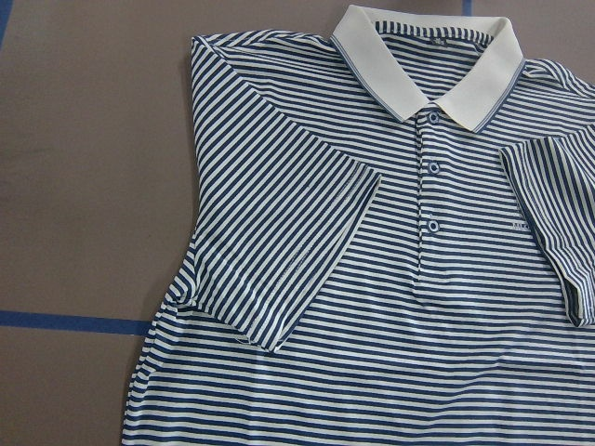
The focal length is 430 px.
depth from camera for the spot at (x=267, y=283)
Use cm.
32.0
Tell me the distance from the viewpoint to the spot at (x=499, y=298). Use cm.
35.5
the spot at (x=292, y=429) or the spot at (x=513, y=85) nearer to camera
spot at (x=292, y=429)
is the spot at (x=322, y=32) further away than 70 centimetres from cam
Nope.
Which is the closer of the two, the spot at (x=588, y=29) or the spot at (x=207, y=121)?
spot at (x=207, y=121)
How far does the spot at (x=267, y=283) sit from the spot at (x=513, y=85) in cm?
29.2
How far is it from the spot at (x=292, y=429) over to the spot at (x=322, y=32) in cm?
33.1
